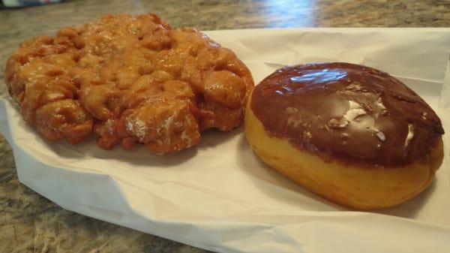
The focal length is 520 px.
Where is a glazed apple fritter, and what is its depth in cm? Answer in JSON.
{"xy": [129, 84], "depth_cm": 27.4}
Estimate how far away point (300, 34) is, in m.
0.344
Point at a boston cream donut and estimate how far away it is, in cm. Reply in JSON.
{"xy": [346, 133], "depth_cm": 23.3}
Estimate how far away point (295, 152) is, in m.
0.242
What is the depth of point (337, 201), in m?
0.245
